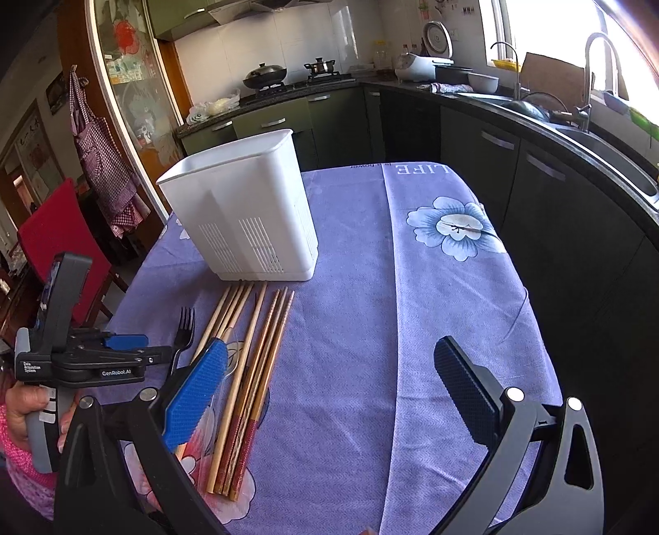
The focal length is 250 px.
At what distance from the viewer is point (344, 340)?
231 mm

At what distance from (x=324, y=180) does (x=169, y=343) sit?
1.241 feet

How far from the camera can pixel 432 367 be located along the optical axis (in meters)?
0.20

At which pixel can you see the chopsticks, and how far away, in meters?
(251, 371), 0.219 meters

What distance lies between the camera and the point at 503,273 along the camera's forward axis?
0.24 metres

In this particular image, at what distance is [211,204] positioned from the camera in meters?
0.22

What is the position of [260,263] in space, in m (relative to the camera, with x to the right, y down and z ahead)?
(-0.074, -0.009, 0.275)

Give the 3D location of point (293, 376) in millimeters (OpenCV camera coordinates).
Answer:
(-31, 95, 215)

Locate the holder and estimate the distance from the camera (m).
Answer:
(248,215), 0.222 m

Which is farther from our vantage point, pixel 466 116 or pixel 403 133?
pixel 403 133

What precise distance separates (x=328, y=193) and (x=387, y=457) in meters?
0.39

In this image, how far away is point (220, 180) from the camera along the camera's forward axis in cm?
19.5

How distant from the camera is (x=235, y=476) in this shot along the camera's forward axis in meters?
0.15

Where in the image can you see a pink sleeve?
(27, 470)

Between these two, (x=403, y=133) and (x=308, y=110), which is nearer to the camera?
(x=403, y=133)

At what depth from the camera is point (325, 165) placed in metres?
1.72

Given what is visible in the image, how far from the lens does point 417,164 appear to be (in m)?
0.45

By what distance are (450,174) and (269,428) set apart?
1.559 feet

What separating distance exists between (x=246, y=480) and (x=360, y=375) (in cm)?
13.9
